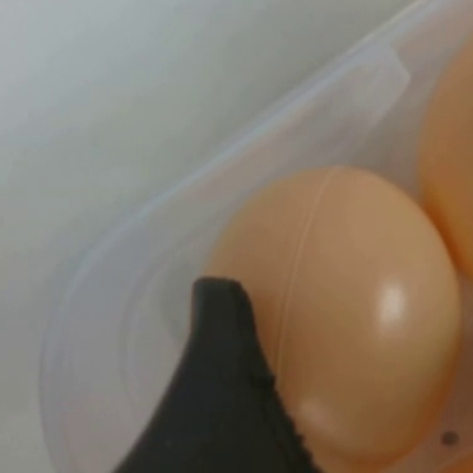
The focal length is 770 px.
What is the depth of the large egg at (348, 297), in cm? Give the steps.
Actual size ~ 4.7 cm
Edges: (280, 181), (426, 429)
Size in the image = sqrt((426 - 280)**2 + (429 - 181)**2) = 288 px
Distance from the camera = focal length * actual size / size in the image = 770 * 4.7 / 288 = 12.6 cm
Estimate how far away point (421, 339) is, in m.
0.123
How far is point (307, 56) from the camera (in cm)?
18.0
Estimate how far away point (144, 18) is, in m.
0.189
